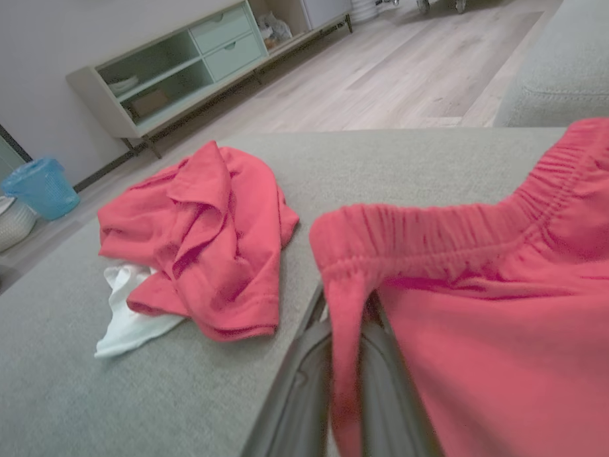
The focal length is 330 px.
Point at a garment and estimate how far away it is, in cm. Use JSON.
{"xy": [198, 223], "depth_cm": 23.3}
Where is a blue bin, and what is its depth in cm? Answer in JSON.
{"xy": [37, 183], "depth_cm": 146.3}
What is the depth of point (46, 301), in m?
0.299
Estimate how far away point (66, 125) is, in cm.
164.5
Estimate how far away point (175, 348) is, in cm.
19.3
